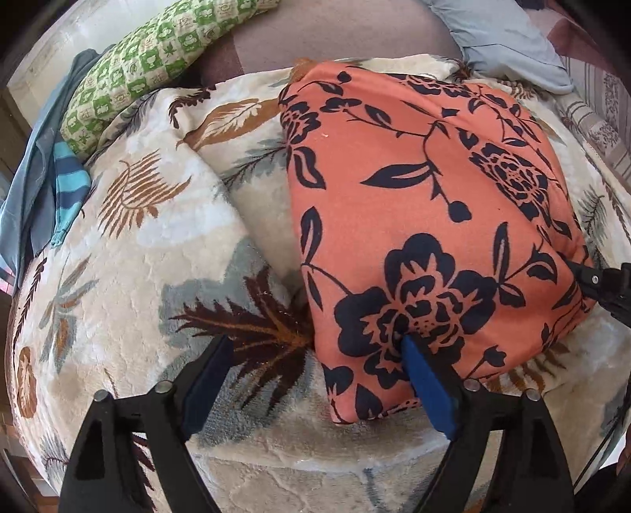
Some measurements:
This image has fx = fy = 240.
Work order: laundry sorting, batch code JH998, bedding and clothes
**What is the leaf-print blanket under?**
It is under the orange cloth with dark flowers.

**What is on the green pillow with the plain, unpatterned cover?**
The green item isn't plain; it has a green and cream checked pattern.

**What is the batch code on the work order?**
The batch code is JH998.

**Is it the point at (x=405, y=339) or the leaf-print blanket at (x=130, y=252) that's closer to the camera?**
the point at (x=405, y=339)

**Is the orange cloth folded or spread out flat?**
It is folded into a rough bundle.

